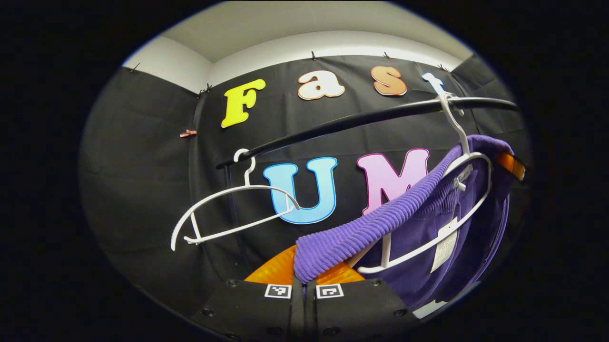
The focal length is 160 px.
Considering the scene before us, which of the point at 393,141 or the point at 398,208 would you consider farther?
the point at 393,141

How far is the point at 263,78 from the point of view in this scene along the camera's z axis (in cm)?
74.5

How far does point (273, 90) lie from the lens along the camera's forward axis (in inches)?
28.16

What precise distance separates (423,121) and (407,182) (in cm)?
36.3

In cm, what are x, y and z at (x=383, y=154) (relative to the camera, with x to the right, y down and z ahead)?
(33.4, -9.0, 57.9)

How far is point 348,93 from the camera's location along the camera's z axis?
2.051 ft

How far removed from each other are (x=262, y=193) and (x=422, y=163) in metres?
0.757

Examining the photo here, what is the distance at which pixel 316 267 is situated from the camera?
0.085 m

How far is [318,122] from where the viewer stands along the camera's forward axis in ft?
2.124

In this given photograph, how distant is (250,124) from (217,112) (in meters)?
0.334

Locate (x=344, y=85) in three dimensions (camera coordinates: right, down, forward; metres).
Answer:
(0.205, -0.508, 0.632)

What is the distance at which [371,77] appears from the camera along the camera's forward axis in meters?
0.600

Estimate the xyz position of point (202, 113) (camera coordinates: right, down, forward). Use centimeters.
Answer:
(-73.4, -48.8, 83.6)

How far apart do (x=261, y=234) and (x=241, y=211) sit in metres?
0.167

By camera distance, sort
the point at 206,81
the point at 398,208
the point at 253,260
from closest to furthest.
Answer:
1. the point at 398,208
2. the point at 253,260
3. the point at 206,81

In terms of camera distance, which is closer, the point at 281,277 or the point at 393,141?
the point at 281,277

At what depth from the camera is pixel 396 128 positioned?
1.867ft

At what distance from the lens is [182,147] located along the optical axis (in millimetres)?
748

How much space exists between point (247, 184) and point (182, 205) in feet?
2.425

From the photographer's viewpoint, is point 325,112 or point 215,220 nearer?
point 325,112

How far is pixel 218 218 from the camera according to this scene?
73.7cm

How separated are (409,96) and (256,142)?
0.846 m

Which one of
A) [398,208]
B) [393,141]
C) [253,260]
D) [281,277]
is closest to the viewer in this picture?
[281,277]
